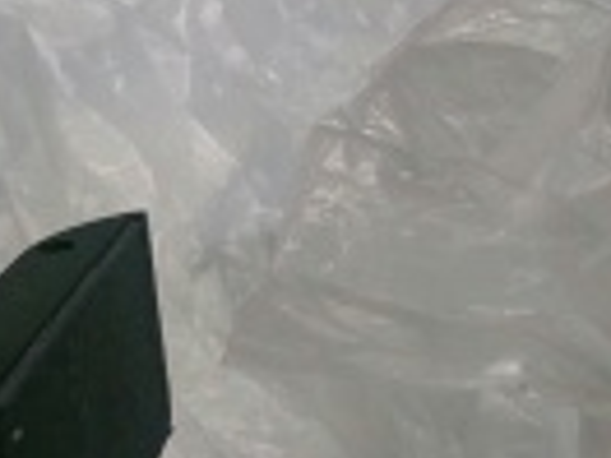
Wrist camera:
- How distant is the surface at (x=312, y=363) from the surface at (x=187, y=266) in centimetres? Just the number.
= 4.1
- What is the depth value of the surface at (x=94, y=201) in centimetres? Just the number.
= 23.4
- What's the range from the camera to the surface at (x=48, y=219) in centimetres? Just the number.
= 23.2
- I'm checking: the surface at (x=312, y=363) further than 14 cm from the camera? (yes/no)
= yes
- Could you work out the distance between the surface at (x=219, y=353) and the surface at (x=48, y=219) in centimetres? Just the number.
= 5.0
